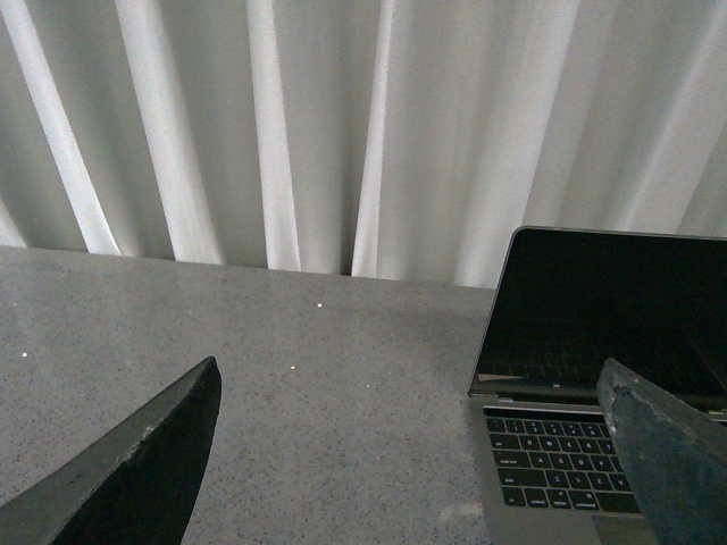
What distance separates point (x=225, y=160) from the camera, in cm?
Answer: From the lens, point (x=225, y=160) is about 62.3 centimetres away.
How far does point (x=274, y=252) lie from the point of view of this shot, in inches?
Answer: The estimated depth of point (x=274, y=252) from the camera is 26.1 inches.
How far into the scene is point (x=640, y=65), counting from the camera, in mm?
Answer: The camera sees point (x=640, y=65) at a depth of 510 millimetres.
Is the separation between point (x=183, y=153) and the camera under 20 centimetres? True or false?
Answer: False
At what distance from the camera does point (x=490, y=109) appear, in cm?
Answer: Looking through the camera, point (x=490, y=109) is about 55.2 centimetres away.
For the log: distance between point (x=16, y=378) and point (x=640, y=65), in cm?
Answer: The segment joining point (x=16, y=378) and point (x=640, y=65) has a length of 76.7 centimetres.
